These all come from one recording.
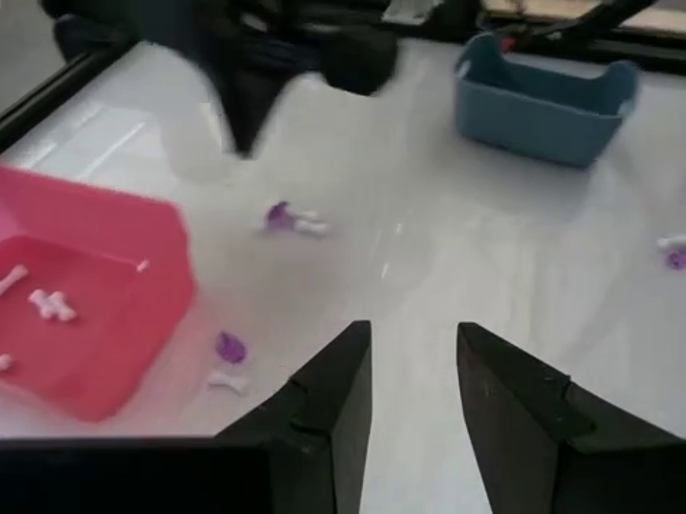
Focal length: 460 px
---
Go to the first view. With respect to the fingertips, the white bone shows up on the left side of the frame.
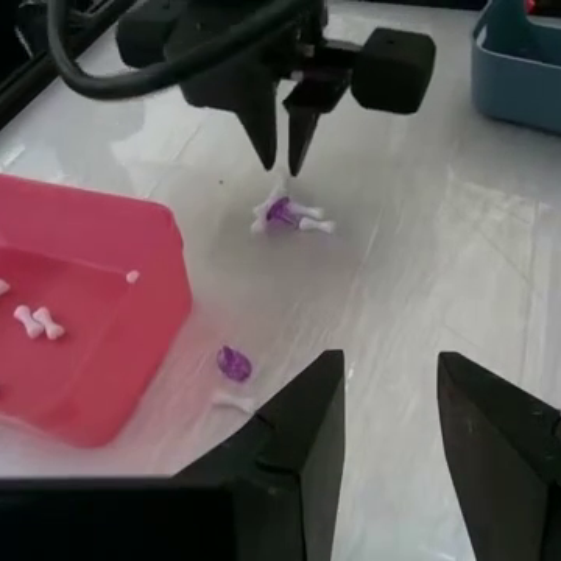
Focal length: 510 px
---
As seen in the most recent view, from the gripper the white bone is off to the left.
